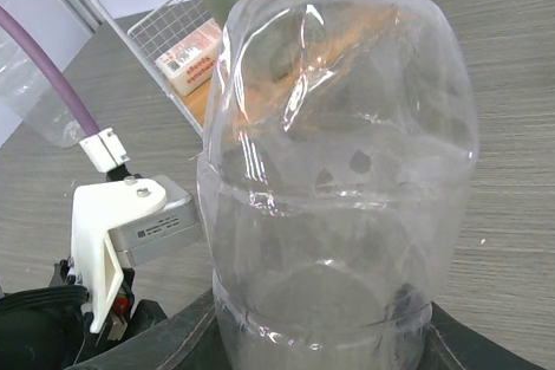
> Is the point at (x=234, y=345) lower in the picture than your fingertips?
Yes.
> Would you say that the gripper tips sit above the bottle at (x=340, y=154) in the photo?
No.
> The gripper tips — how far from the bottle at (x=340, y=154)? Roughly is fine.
8 centimetres.
